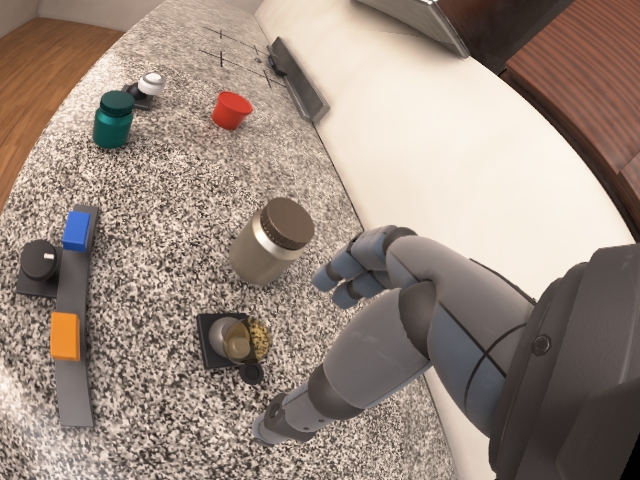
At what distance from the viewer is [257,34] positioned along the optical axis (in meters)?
1.60

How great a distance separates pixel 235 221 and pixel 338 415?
1.535 feet

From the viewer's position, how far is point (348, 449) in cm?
35.7

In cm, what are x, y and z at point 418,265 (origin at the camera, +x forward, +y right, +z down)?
(8.1, 3.1, 0.8)

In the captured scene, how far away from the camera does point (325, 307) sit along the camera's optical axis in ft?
1.72

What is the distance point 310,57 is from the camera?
3.812ft

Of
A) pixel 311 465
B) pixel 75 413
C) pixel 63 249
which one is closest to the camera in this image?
pixel 75 413

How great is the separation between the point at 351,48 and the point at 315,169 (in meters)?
0.62

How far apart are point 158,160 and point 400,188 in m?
0.61

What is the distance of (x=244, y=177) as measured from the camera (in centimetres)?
59.0

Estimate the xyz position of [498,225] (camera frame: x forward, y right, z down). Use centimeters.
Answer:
(51.0, 39.9, -3.2)

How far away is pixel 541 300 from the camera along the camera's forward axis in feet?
0.14

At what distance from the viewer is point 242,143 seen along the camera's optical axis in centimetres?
66.1

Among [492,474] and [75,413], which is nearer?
[75,413]

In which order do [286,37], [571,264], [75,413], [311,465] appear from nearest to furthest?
[75,413] < [311,465] < [571,264] < [286,37]

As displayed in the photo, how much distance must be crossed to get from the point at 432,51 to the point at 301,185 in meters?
0.61

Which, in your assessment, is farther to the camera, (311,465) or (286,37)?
(286,37)

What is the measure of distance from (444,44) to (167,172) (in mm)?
834

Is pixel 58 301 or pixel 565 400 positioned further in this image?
pixel 58 301

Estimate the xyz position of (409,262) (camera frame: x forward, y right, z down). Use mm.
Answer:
(86, 30, 7)

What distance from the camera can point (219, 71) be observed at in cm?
83.6

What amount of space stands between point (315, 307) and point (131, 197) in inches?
15.44

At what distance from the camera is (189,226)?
1.395ft
